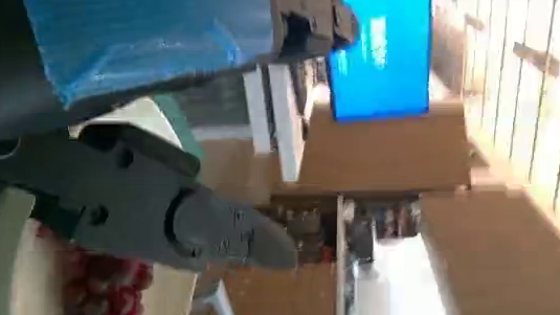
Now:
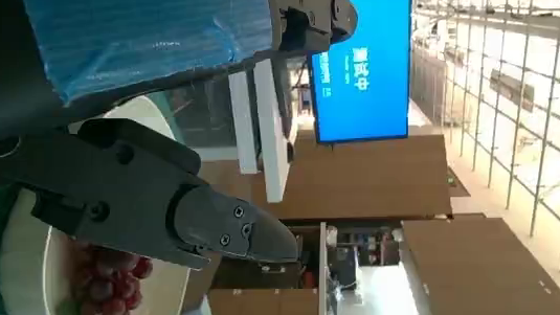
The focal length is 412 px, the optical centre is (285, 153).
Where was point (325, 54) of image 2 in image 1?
hidden
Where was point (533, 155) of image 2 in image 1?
[557, 127]
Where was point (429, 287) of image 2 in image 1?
[448, 261]
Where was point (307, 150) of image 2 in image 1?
[323, 123]
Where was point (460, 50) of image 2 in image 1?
[481, 17]
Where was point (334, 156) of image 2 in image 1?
[350, 132]
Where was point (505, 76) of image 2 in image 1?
[529, 46]
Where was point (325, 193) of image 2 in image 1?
[341, 167]
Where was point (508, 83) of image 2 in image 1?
[532, 50]
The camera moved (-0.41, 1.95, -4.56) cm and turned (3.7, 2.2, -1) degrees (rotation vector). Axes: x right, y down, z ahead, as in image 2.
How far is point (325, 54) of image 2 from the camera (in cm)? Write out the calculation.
Match in image 1: hidden, so can't triangulate
Estimated depth ≈ 147.8 cm
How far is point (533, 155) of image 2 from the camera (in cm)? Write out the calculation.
Match in image 1: (557, 127)
Lens distortion: small
Corrected for the turn = (557, 127) rotated by (-3.7, -2.2, 1) degrees = (535, 158)
Parallax in y = 158 - 155 = 3 px, too small to triangulate
Estimated depth ≈ 451.5 cm
